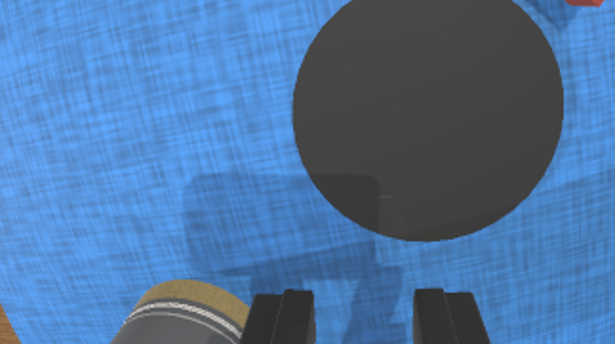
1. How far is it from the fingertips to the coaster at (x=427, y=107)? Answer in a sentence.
Distance is 8.3 centimetres.
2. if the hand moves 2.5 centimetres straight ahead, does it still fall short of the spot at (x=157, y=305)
yes
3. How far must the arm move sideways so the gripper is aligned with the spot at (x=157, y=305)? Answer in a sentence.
I'd say 8.3 centimetres left.
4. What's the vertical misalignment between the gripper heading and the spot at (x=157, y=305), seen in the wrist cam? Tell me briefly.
Roughly 4.1 centimetres down.
